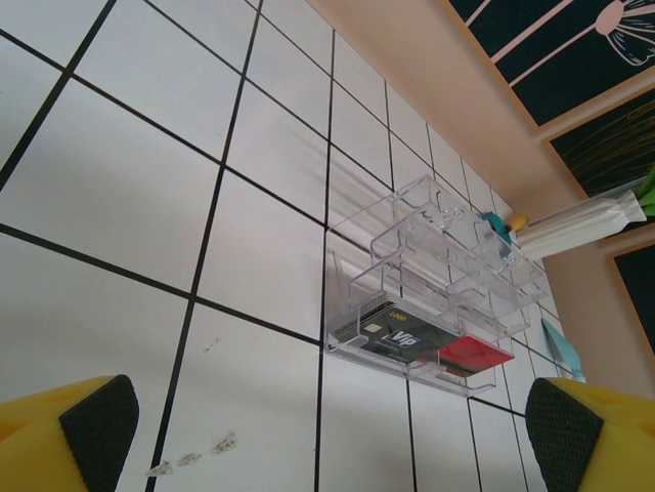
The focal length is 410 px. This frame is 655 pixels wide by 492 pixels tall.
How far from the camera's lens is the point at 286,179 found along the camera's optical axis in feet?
1.047

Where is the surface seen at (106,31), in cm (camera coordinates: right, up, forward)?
(-13.5, 13.4, 24.8)

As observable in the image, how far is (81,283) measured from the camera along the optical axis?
18.5 cm

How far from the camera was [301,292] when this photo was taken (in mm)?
285

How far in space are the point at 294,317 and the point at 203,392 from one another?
8.2 centimetres

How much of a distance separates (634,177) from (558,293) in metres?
0.255

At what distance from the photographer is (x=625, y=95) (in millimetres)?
609

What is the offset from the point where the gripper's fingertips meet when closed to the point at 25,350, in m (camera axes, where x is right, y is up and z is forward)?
(-0.122, -0.007, 0.067)

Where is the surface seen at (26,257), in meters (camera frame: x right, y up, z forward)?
(-0.129, -0.004, 0.173)

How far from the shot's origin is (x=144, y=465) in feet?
0.578

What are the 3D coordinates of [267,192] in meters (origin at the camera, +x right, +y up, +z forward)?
(-0.043, 0.041, 0.299)

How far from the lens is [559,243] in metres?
0.680

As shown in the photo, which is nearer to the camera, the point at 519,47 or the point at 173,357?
the point at 173,357

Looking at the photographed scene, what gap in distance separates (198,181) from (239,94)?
101mm

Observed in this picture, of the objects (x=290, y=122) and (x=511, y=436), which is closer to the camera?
(x=290, y=122)

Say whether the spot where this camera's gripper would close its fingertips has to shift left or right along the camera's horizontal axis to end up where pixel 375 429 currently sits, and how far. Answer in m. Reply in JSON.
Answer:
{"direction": "right", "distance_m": 0.034}

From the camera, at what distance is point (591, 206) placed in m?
0.654

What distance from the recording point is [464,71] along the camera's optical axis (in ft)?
1.890

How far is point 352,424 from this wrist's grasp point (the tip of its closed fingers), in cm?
19.9

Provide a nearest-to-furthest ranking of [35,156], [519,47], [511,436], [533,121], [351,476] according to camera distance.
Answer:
1. [35,156]
2. [351,476]
3. [511,436]
4. [519,47]
5. [533,121]

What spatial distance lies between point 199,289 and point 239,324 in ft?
0.105

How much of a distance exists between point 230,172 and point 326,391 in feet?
0.530

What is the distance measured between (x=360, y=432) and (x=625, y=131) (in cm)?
68.9

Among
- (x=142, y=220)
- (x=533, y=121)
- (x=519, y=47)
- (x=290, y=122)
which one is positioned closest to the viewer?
(x=142, y=220)

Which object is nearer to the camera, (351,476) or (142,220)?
(142,220)

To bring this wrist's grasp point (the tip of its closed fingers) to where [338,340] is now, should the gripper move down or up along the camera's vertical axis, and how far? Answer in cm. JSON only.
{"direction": "down", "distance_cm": 3.1}

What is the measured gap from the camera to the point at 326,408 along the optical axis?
0.263m
